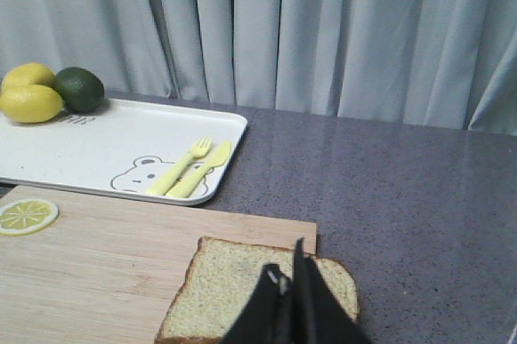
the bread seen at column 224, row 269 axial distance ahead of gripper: 22 cm
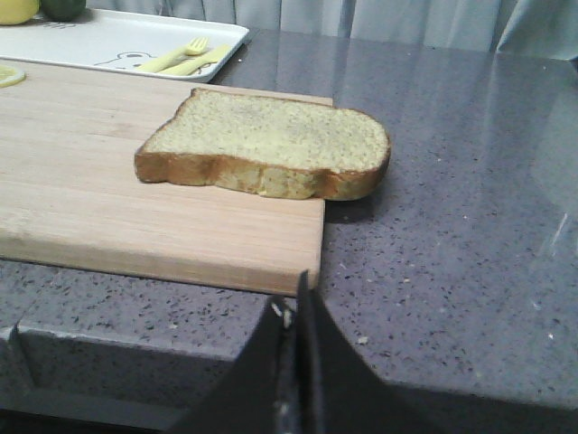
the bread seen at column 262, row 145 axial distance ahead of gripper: 17 cm
